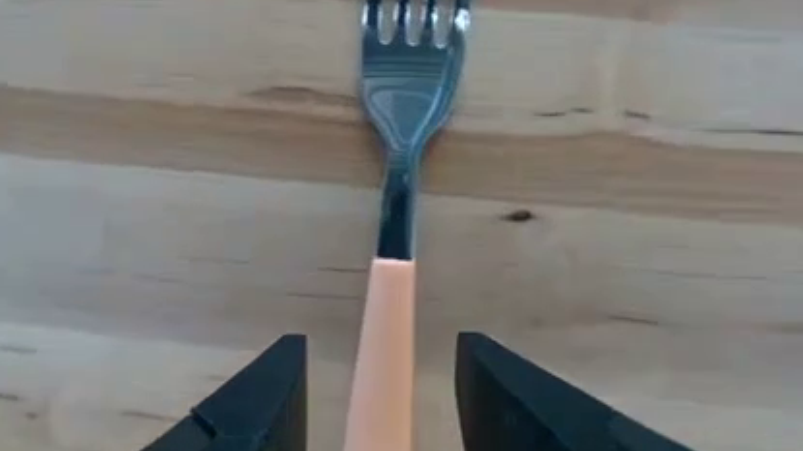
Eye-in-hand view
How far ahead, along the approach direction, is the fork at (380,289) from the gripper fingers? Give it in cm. 4.6 cm
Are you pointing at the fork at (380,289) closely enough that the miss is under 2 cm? Yes
